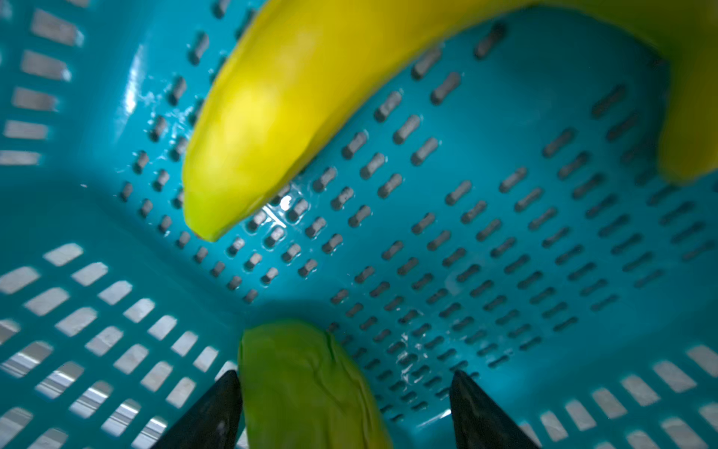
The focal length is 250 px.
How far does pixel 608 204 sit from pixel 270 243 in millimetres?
150

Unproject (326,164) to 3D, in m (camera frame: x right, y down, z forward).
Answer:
(-0.008, -0.029, 0.105)

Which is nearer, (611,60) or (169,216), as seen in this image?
(611,60)

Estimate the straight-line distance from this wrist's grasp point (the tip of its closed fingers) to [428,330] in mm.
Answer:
66

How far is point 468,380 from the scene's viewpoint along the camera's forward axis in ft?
0.274

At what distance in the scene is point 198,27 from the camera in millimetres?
85

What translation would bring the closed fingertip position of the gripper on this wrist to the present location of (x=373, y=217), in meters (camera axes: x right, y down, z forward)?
(0.013, -0.059, 0.020)

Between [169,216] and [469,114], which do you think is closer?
[469,114]

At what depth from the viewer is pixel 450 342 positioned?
0.467 feet

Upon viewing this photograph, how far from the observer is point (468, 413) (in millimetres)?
76

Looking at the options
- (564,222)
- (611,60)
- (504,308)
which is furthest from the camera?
(504,308)

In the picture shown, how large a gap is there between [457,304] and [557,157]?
0.075m

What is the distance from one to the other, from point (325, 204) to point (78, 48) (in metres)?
0.094

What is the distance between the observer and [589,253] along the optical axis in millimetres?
114

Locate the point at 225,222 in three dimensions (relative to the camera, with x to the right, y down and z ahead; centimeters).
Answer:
(-4.5, -0.6, 9.3)

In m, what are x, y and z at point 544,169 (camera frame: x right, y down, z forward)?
(0.079, -0.026, 0.100)

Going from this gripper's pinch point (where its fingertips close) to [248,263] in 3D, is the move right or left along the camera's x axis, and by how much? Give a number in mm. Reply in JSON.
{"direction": "left", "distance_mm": 51}

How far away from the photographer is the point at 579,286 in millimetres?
121

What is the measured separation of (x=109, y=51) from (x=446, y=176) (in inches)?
5.01

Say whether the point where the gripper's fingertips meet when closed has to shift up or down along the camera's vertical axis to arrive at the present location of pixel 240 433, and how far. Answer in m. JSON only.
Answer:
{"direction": "down", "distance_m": 0.026}

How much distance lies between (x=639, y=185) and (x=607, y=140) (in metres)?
0.024

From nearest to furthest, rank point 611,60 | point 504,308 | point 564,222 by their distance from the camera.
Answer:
1. point 611,60
2. point 564,222
3. point 504,308

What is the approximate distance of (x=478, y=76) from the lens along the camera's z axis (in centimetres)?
8.8

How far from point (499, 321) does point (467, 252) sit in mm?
46

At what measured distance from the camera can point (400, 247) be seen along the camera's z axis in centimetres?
12.1

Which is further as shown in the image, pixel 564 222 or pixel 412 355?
pixel 412 355

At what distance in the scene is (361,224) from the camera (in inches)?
4.60
